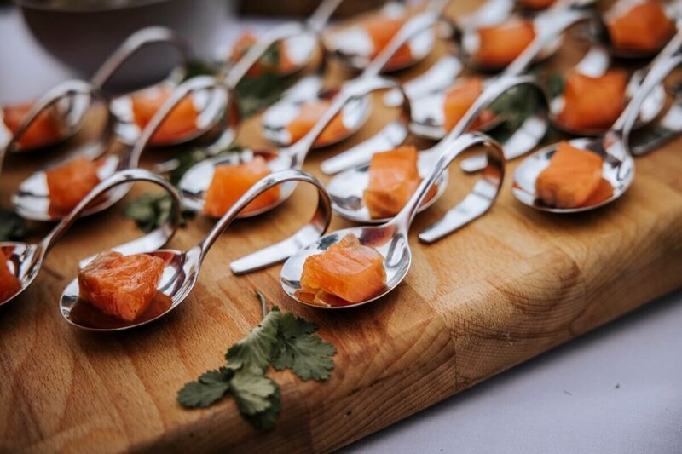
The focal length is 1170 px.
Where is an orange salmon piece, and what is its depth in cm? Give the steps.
Position in the image: (120, 283)
Opposite edges: (78, 289), (160, 278)
Size in pixels = √((160 - 78)² + (289 - 278)²) = 83 px
Real size ≈ 2.8 cm
Distance from the camera = focal length × real size / size in pixels = 1170 × 2.8 / 83 = 39.5 cm
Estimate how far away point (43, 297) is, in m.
0.42
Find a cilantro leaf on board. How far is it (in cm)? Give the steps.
Position in the image: (153, 210)
Opposite edges: (123, 212), (193, 211)
Size in pixels = √((193 - 123)² + (212 - 211)²) = 70 px
Real size ≈ 2.7 cm
Distance from the camera = focal length × real size / size in pixels = 1170 × 2.7 / 70 = 45.1 cm
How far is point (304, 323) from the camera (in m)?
0.39
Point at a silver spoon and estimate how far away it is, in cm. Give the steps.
Position in the image: (195, 257)
Opposite edges: (72, 324), (328, 198)
Size in pixels = √((328 - 72)² + (324 - 198)²) = 285 px
Real size ≈ 10.0 cm
Distance from the camera = focal length × real size / size in pixels = 1170 × 10.0 / 285 = 41.1 cm
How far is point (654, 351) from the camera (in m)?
0.41
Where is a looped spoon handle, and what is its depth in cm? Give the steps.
Position in the image: (284, 244)
Opposite edges: (200, 260), (326, 193)
Size in pixels = √((326 - 200)² + (260 - 193)²) = 143 px
Real size ≈ 5.2 cm
Distance from the camera = focal length × real size / size in pixels = 1170 × 5.2 / 143 = 42.5 cm
